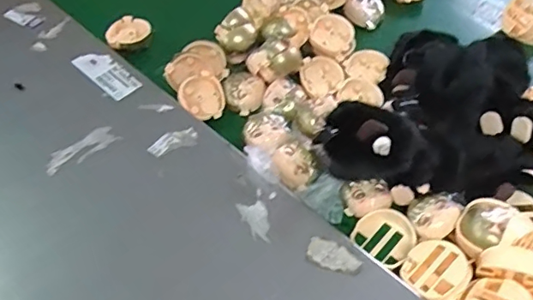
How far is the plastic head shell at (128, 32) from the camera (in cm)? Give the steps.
Endpoints: (104, 32), (152, 32)
Physical span ≈ 5.4 cm
Apparent span = 152 − 104 = 48 px
Focal length ≈ 490 px
Depth = focal length × physical span / apparent span = 490 × 5.4 / 48 = 55.1 cm
